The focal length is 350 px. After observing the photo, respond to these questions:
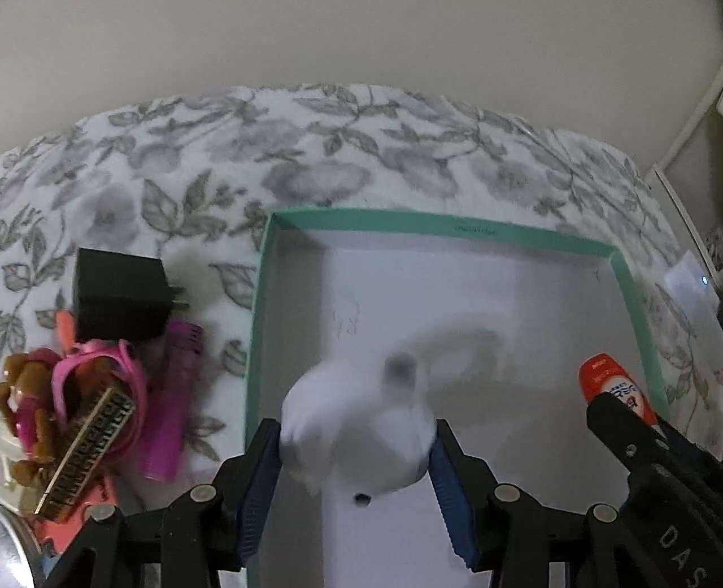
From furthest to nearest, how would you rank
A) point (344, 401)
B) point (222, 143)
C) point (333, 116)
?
point (333, 116) > point (222, 143) > point (344, 401)

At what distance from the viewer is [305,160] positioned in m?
0.24

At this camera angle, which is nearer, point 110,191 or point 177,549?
point 177,549

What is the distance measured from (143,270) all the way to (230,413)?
0.09 metres

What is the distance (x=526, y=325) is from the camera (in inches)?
7.42

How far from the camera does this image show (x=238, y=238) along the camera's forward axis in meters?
0.20

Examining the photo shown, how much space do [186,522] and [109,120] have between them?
0.41 metres

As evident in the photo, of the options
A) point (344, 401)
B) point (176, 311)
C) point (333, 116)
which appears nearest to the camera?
point (344, 401)

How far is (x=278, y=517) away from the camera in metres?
0.13

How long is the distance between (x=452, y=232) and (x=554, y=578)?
8.03 inches

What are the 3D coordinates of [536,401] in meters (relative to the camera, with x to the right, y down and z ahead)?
(0.096, 0.056, 0.166)

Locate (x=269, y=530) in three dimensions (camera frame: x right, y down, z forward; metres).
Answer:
(-0.041, 0.102, 0.122)

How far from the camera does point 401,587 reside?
0.11 metres

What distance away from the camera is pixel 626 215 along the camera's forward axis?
0.894 feet

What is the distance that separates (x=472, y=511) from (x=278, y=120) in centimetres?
30.0

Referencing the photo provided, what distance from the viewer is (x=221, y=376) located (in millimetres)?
159

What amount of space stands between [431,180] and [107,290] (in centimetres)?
21.8

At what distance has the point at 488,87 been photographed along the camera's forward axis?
1.055 feet

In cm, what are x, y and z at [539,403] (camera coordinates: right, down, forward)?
(9.8, 5.7, 16.5)

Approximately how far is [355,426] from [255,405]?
54 millimetres

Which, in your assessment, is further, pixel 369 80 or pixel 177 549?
pixel 369 80

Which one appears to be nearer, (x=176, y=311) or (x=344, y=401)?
(x=344, y=401)

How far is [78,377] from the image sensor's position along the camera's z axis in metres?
0.12
